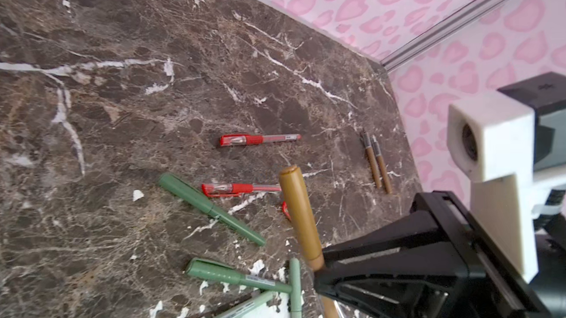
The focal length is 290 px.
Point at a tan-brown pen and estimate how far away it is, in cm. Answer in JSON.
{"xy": [380, 158], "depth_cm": 62.7}
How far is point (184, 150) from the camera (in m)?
0.307
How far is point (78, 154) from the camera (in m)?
0.238
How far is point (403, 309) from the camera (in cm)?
18.3
